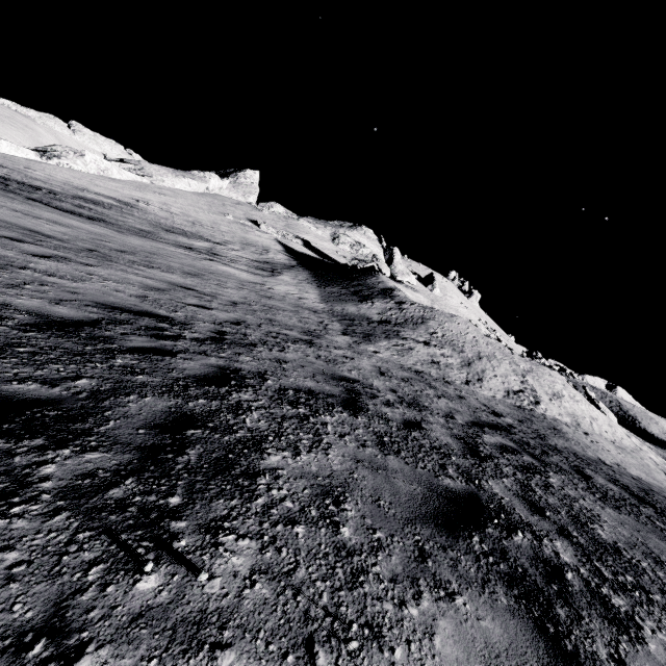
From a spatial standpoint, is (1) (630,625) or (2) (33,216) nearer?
(1) (630,625)

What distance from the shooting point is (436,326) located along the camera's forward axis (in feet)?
65.7

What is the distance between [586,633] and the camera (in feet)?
7.11

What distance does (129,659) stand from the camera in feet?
3.85

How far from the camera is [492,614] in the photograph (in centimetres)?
202

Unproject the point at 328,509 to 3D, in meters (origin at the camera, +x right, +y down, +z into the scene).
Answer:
(-0.03, 1.29, 2.44)

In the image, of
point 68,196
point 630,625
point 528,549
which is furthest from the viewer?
point 68,196

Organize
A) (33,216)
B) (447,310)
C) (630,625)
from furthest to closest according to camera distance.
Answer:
(447,310)
(33,216)
(630,625)

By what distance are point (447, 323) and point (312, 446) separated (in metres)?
19.6

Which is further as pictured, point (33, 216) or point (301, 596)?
point (33, 216)

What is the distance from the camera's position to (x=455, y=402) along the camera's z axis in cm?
959

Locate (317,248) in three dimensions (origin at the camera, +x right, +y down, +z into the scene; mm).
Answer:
(-1896, -10657, 41844)

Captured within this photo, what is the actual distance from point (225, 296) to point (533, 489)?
31.7 ft

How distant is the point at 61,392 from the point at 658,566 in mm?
6211

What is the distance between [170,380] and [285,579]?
8.62ft

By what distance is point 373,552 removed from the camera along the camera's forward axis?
2.17 meters

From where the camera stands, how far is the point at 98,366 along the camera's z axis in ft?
11.3

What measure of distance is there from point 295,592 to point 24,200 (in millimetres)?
16434

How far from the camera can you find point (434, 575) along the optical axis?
2.16 metres

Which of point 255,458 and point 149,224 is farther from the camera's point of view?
point 149,224

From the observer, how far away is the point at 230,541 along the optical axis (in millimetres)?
1818

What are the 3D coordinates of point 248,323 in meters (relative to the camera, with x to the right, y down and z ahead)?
(-2.22, -0.26, 8.71)

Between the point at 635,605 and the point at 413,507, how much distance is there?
6.22 feet
